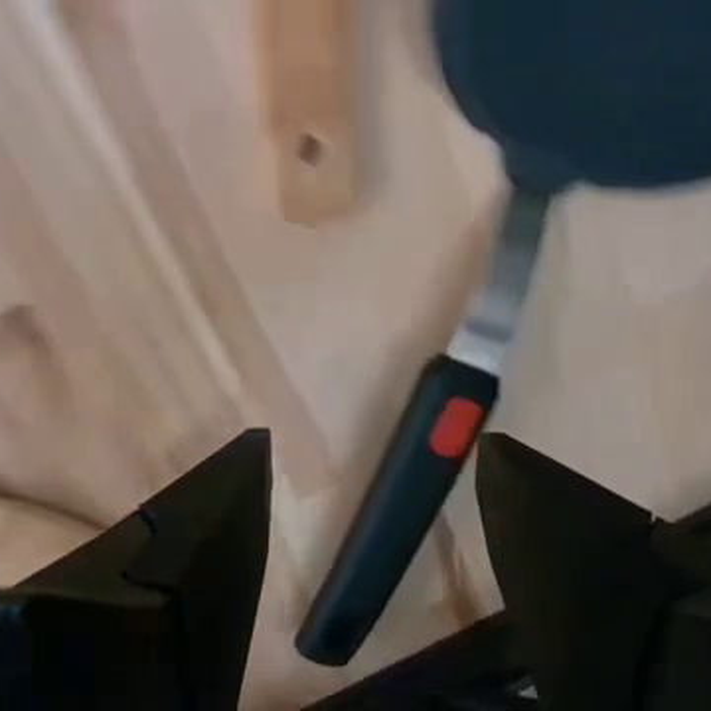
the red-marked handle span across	22 millimeters
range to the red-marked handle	202 millimeters
